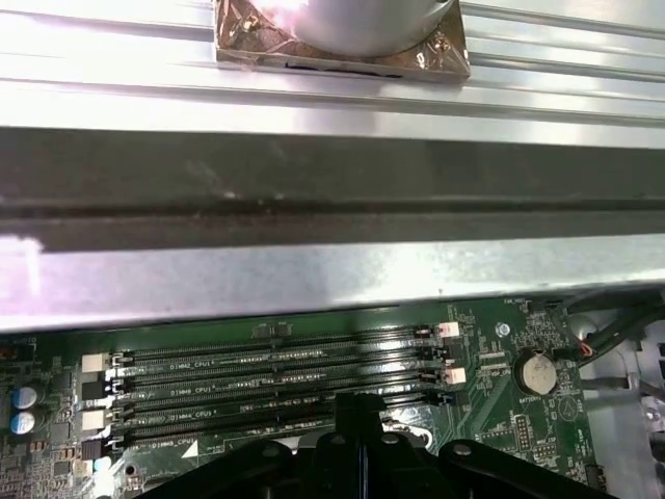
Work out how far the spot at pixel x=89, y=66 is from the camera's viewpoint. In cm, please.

I'd estimate 21.8 cm.

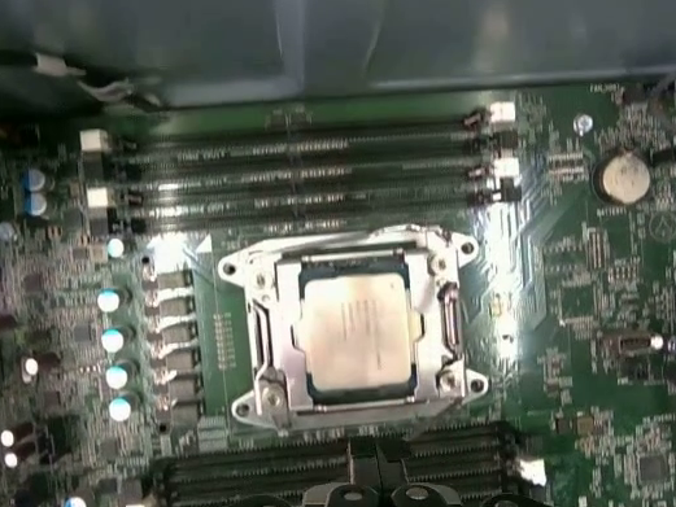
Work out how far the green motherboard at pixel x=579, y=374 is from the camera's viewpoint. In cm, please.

I'd estimate 21.1 cm.

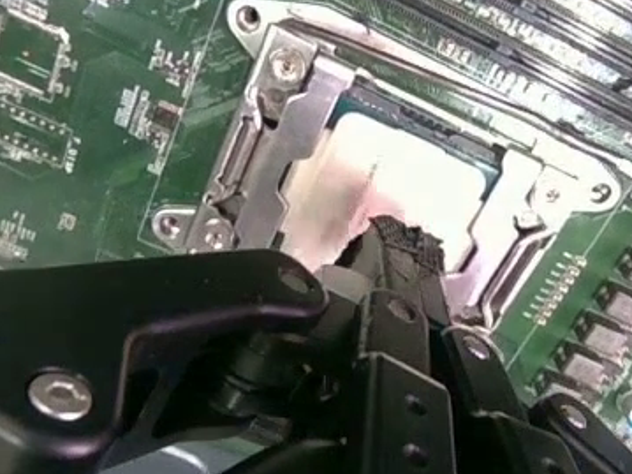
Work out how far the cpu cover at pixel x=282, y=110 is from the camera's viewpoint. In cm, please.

I'd estimate 16.7 cm.

